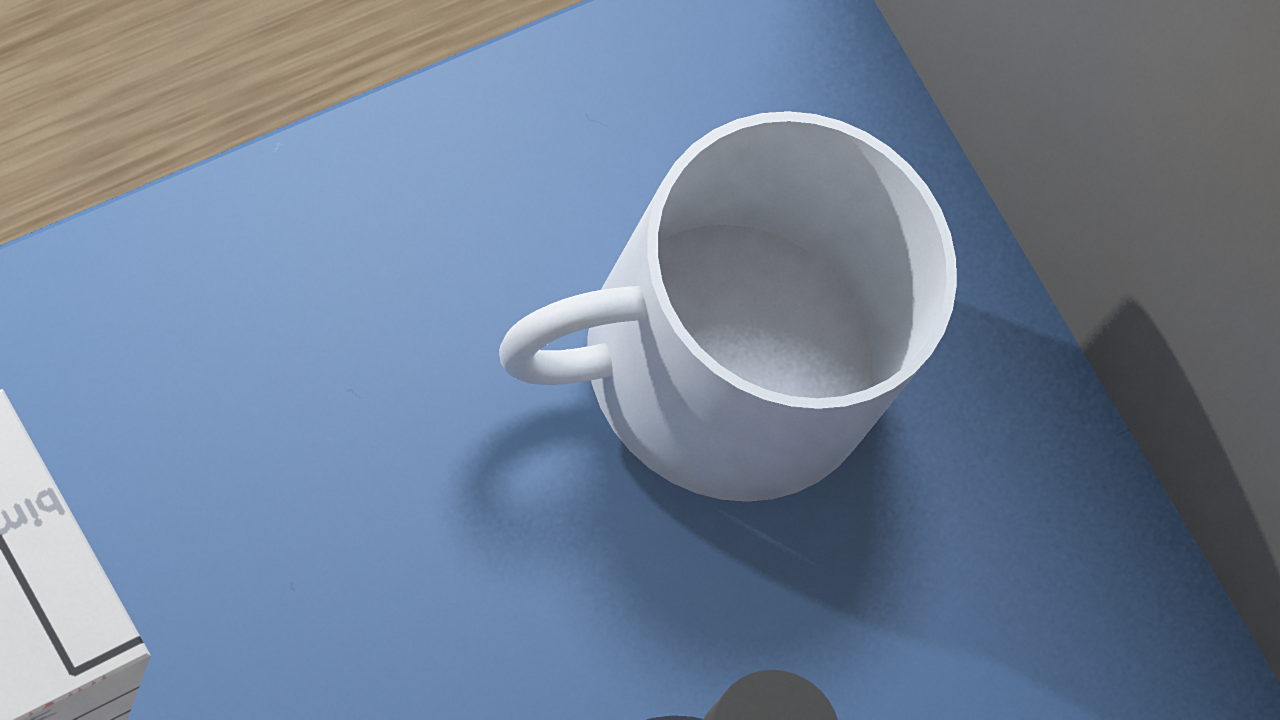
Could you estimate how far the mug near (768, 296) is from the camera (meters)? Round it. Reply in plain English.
Seen from the camera, the mug near (768, 296) lies at a depth of 1.17 meters.
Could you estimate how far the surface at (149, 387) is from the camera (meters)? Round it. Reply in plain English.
Seen from the camera, the surface at (149, 387) lies at a depth of 1.12 meters.
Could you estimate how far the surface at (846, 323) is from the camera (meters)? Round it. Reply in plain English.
Seen from the camera, the surface at (846, 323) lies at a depth of 1.17 meters.
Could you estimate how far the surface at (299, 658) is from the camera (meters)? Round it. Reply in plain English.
Seen from the camera, the surface at (299, 658) lies at a depth of 1.10 meters.
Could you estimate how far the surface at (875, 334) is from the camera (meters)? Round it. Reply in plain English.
Seen from the camera, the surface at (875, 334) lies at a depth of 1.17 meters.
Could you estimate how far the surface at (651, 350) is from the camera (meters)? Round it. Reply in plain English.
Seen from the camera, the surface at (651, 350) lies at a depth of 1.10 meters.
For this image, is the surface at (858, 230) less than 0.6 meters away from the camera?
No.
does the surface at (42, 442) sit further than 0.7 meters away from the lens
Yes.
